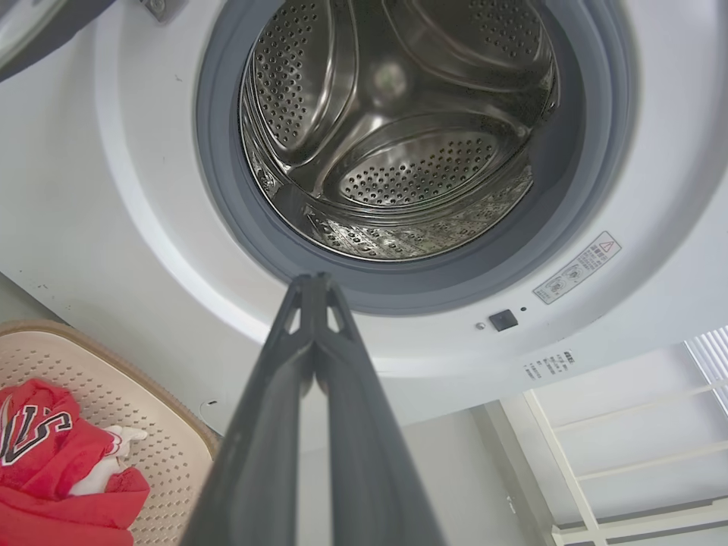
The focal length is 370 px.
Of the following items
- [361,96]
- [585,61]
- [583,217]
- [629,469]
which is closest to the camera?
[585,61]

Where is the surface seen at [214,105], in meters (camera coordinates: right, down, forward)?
(-0.125, -0.140, 0.297)

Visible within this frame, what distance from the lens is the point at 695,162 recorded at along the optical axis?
0.299 metres

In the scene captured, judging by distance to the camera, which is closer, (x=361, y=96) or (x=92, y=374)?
(x=92, y=374)

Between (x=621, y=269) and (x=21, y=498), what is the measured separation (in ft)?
1.903

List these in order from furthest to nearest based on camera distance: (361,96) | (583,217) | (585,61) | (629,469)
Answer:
(629,469) > (361,96) > (583,217) > (585,61)

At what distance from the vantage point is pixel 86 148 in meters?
0.302

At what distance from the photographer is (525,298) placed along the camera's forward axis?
15.49 inches

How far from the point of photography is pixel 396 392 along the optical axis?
0.463m

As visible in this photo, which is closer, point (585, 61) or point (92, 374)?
point (585, 61)

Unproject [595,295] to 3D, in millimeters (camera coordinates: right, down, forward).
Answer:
(217, 21, 378)

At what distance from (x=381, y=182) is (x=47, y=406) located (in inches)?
24.11

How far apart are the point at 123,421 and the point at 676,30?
0.611 meters

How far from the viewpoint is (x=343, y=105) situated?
2.107 feet

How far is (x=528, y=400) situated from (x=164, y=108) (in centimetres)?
202.8

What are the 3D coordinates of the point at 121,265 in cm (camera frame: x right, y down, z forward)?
(-26.3, -0.7, 38.1)

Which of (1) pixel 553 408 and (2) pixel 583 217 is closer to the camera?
(2) pixel 583 217

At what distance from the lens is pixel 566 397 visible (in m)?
1.804

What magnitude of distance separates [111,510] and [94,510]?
0.018 m

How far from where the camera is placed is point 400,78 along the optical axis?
619 mm

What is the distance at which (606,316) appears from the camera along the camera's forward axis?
37.3 centimetres

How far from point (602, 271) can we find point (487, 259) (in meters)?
0.099

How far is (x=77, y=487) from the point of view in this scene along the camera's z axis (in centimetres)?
34.3
